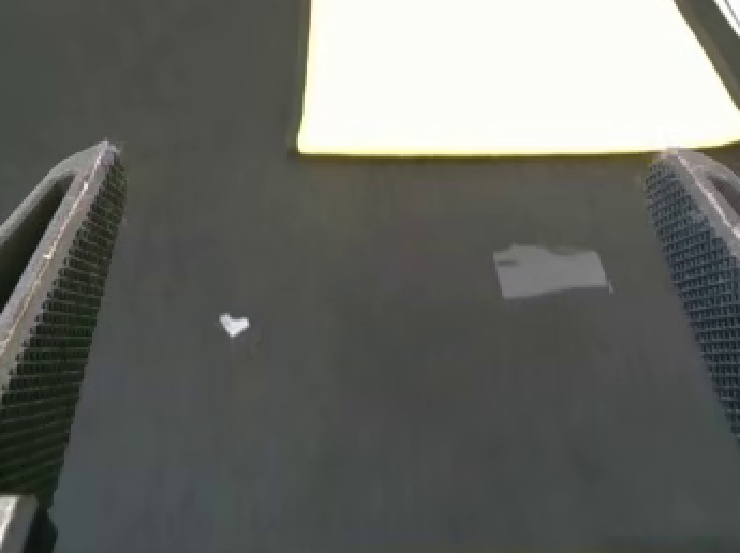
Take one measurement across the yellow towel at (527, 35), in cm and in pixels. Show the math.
True size ≈ 28.6 cm
Edge pixels: (309, 35), (691, 35)
Apparent size = 691 - 309 = 382 px
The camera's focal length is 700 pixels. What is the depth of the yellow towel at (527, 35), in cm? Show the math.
Distance from the camera = focal length * true size / apparent size = 700 * 28.6 / 382 = 52.4 cm
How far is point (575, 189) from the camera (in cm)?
43.2
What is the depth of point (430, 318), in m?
0.377
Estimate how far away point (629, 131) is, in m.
0.462
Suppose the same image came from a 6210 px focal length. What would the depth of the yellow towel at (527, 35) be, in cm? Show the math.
Distance from the camera = focal length * true size / apparent size = 6210 * 28.6 / 382 = 464.9 cm
